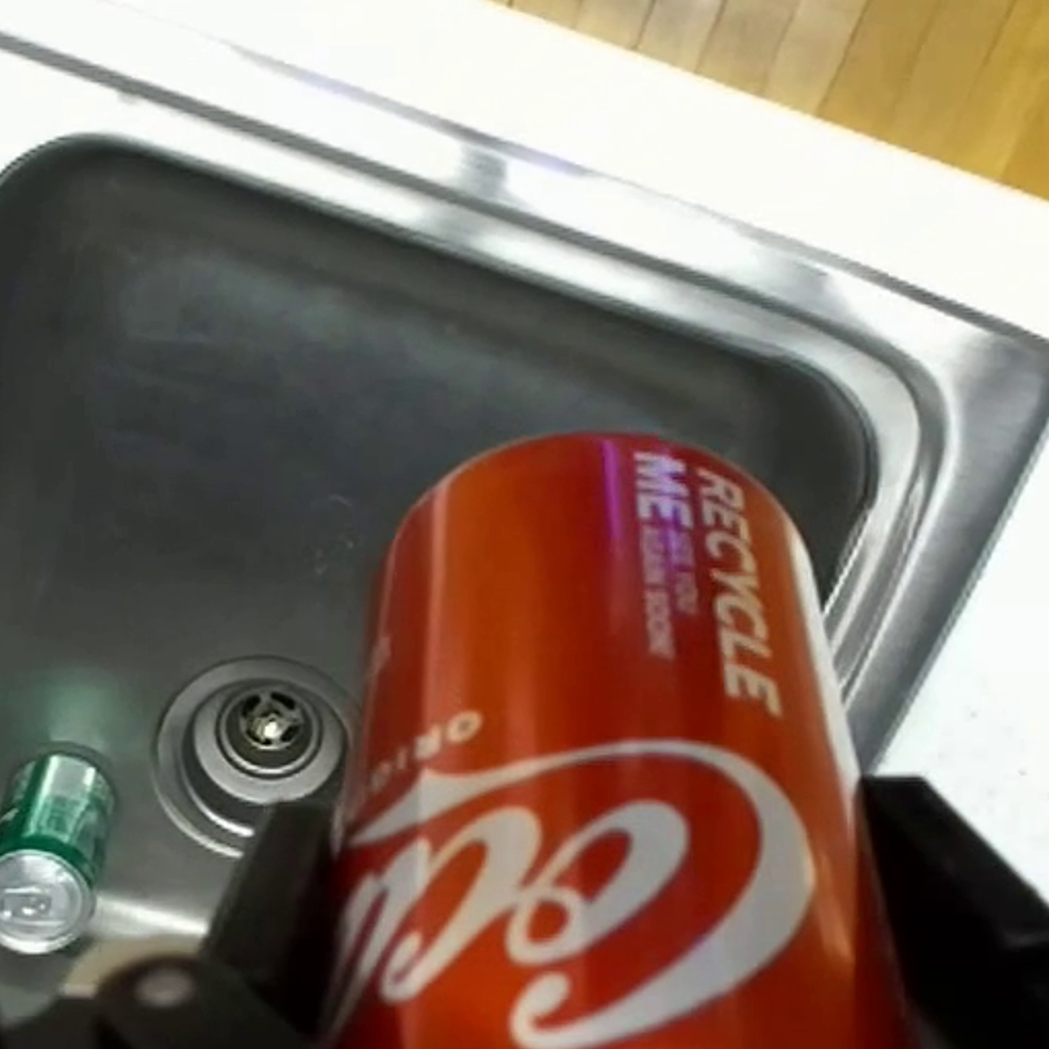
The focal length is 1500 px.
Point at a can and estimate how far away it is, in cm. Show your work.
Pixel: (572, 803)
Endpoints: (340, 810), (858, 810)
Span in pixels = 858 - 340 = 518 px
True span ≈ 5.1 cm
Distance from the camera = focal length · true span / span in pixels = 1500 · 5.1 / 518 = 14.8 cm
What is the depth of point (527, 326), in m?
0.67
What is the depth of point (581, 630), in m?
0.15
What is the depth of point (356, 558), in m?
0.73
